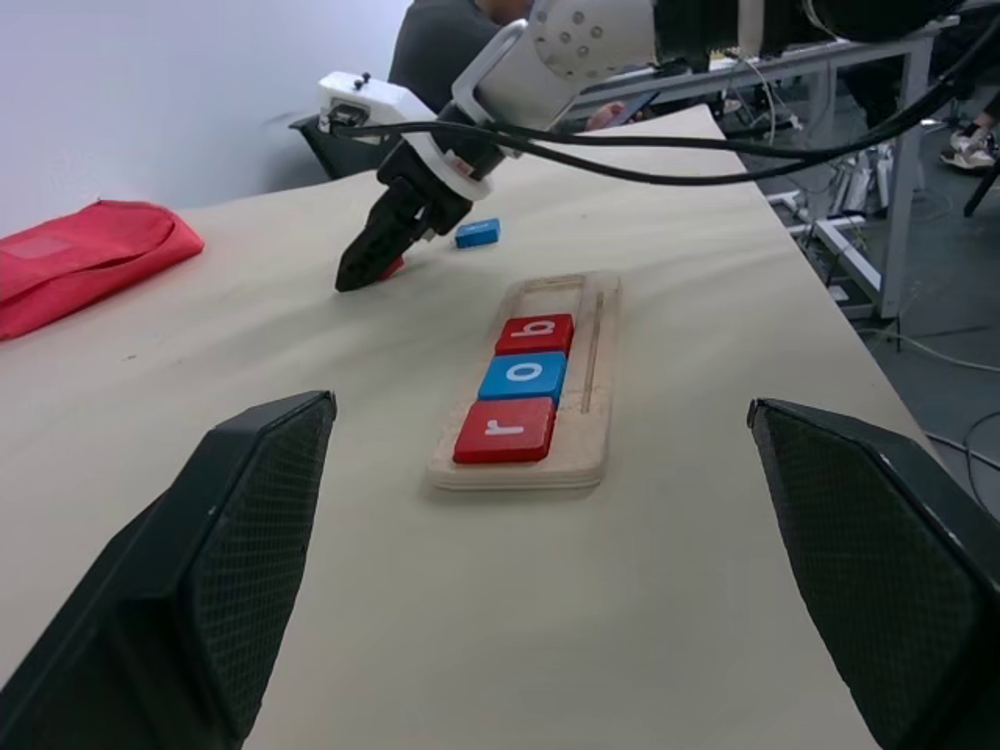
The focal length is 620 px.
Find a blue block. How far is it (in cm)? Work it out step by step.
Pixel: (477, 235)
Edge pixels: (453, 239), (499, 229)
Size in the image = sqrt((499 - 453)^2 + (239 - 229)^2) = 47 px
Actual size: about 3.4 cm
Depth = focal length * actual size / size in the image = 620 * 3.4 / 47 = 44.9 cm
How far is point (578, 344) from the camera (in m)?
0.276
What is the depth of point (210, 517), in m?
0.062
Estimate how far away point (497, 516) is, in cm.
19.9
